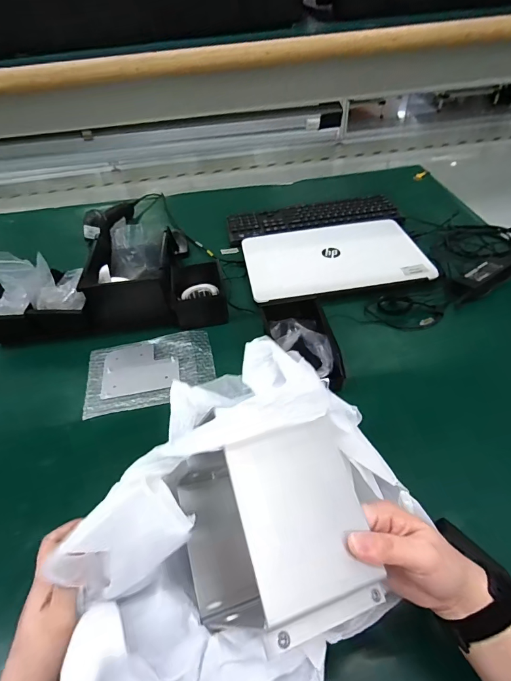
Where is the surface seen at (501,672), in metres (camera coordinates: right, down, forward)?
(0.193, 0.261, 0.283)

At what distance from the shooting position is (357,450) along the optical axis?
1.119 ft

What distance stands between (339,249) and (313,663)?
73.5cm

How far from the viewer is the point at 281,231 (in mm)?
922

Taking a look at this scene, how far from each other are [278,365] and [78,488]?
36.3cm

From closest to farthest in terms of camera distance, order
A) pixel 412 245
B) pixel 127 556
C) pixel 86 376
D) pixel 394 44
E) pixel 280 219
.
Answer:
pixel 127 556 → pixel 394 44 → pixel 86 376 → pixel 412 245 → pixel 280 219

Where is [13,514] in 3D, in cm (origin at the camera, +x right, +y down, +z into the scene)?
(-32.6, 23.4, 48.4)

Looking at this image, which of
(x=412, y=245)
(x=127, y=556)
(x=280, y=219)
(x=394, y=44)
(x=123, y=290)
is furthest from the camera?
(x=280, y=219)

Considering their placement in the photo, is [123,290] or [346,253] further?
[346,253]

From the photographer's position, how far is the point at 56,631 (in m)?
0.278

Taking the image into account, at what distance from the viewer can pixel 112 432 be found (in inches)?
21.88

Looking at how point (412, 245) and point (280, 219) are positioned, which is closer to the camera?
point (412, 245)

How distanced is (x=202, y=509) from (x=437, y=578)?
8.10 inches

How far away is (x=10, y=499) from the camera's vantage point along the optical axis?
49.5cm

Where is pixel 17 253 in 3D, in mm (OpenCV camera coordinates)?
(-789, -289, 1231)

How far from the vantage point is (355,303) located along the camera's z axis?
0.737 meters

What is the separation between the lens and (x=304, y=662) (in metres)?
0.270

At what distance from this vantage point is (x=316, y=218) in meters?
0.949

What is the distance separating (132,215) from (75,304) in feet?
1.519

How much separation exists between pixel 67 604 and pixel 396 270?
749 mm

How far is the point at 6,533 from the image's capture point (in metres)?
0.470

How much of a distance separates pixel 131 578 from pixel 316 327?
489mm

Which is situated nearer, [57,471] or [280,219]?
[57,471]
